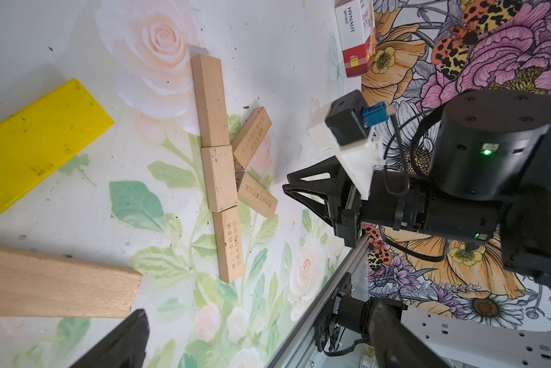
Where is the pale wood block at 227,218 left-right relative to the gripper fingers, and how far?
Measured left/right from the fingertips, the pale wood block at 227,218 sits 3.5 centimetres to the left.

Where is the wooden block at 0,281 left-right relative to the gripper fingers, and how far?
Measured left/right from the fingertips, the wooden block at 0,281 sits 13.2 centimetres to the left.

How far must I push the gripper forward so the fingertips line up with the wooden block at 0,281?
Ignoring sideways offset, the wooden block at 0,281 is ahead of the fingertips along the tool axis by 2.1 centimetres.

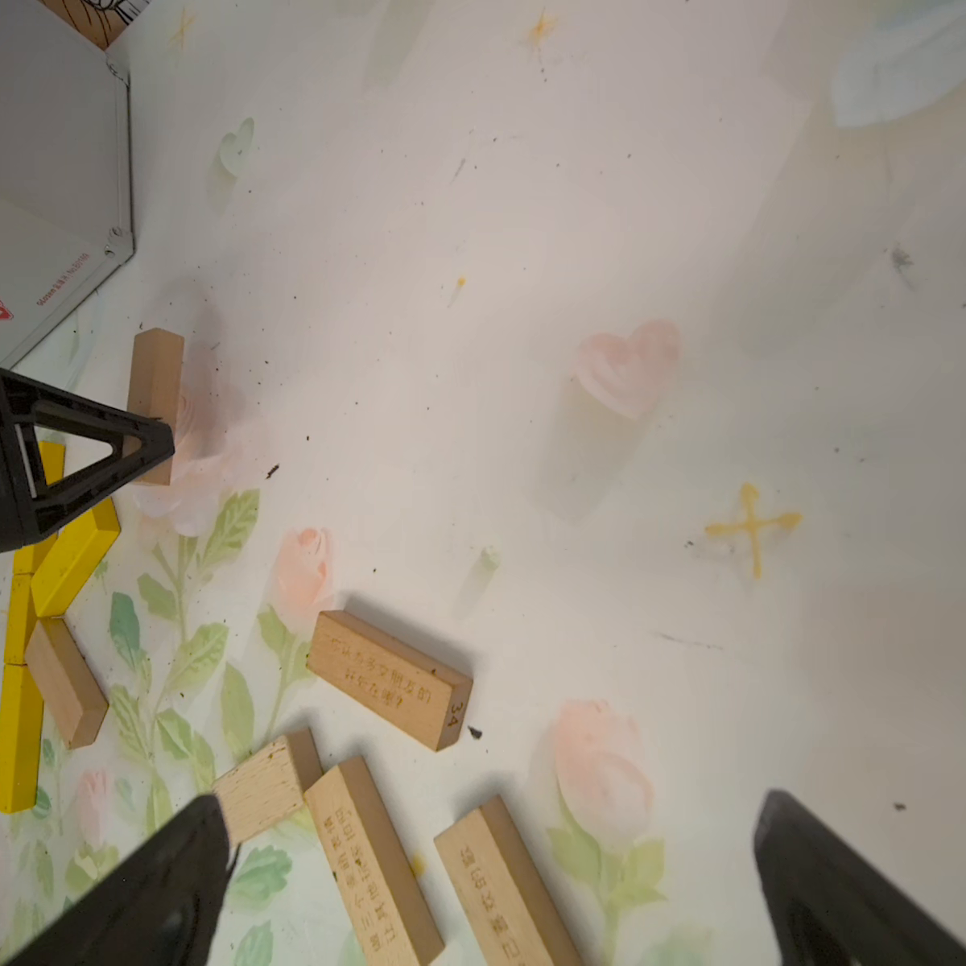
Where is the pale wood block at 377,669 left-right relative to the gripper fingers, and how far?
Measured left/right from the fingertips, the pale wood block at 377,669 sits 4.7 centimetres to the left.

Where is the long block at 505,900 left-right relative to the gripper fingers, and how far?
Measured left/right from the fingertips, the long block at 505,900 sits 0.5 centimetres to the right.

How far must I push the gripper forward so the fingertips line up with the pale wood block at 377,669?
Ignoring sideways offset, the pale wood block at 377,669 is ahead of the fingertips along the tool axis by 10.7 centimetres.

